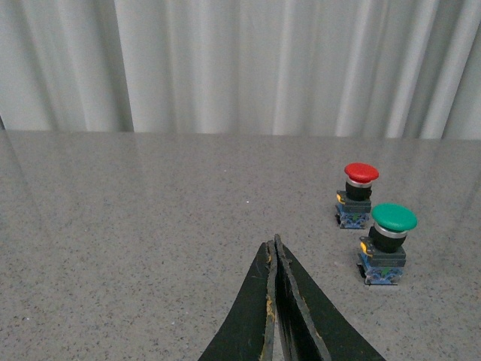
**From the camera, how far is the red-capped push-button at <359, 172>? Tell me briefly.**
Approximately 13.4 inches.

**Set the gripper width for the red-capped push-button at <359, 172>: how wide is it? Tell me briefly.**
About 1.4 inches, judging by the image.

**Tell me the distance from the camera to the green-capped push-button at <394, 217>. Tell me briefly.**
Looks like 10.4 inches.

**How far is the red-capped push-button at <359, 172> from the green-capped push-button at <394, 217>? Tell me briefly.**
That's roughly 3.5 inches.

